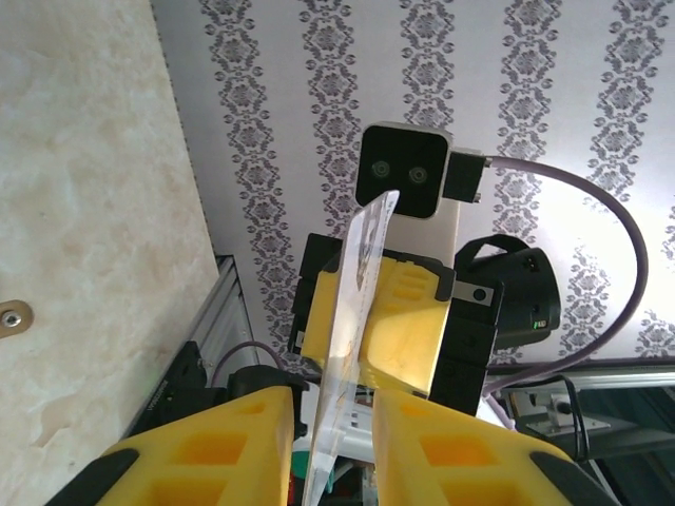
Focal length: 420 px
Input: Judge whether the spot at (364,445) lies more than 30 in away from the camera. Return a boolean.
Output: false
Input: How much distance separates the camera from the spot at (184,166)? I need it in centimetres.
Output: 55.3
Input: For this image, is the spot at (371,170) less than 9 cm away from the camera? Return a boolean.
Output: false
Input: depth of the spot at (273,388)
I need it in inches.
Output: 3.4
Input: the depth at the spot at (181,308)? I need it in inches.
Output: 20.5
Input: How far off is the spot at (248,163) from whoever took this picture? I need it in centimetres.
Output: 64.7
